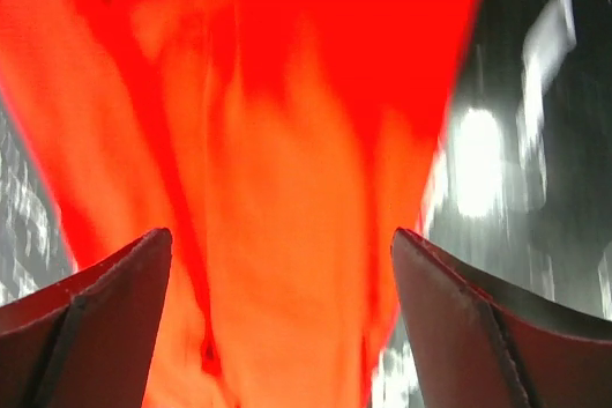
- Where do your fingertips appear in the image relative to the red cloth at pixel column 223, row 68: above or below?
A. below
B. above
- A
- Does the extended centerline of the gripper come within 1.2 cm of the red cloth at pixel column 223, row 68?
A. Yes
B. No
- B
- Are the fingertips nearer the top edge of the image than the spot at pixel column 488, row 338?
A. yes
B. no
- A
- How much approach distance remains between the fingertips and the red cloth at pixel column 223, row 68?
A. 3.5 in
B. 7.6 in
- A
